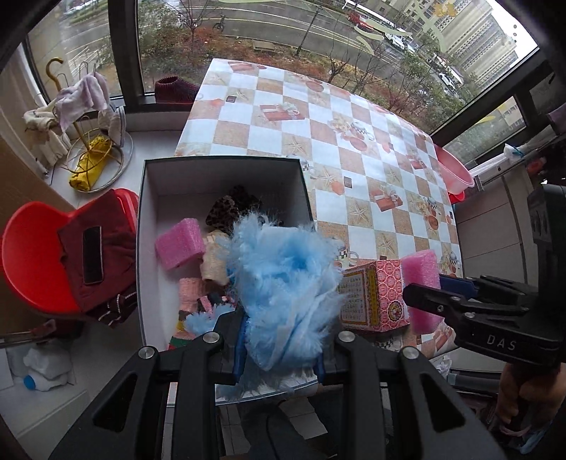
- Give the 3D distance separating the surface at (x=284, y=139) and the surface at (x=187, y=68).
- roughly 783 mm
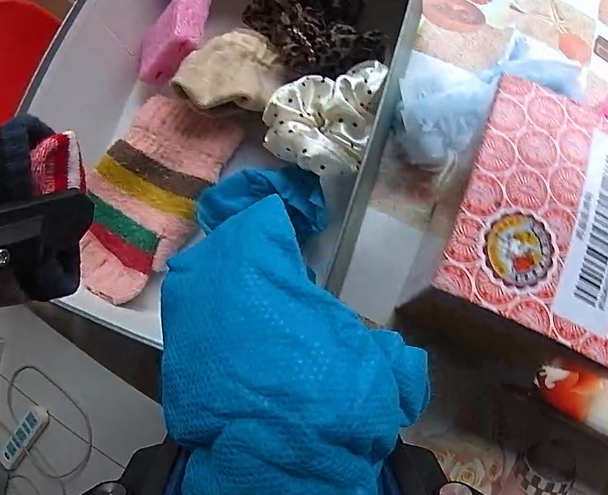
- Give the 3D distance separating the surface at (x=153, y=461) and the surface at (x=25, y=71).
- roughly 743 mm
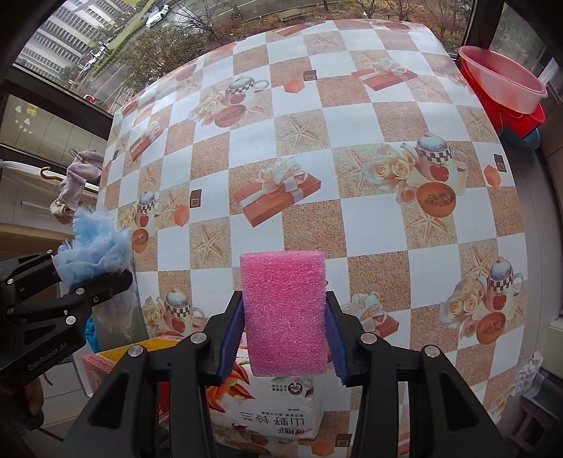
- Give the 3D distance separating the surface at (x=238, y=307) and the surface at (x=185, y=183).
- roughly 246 mm
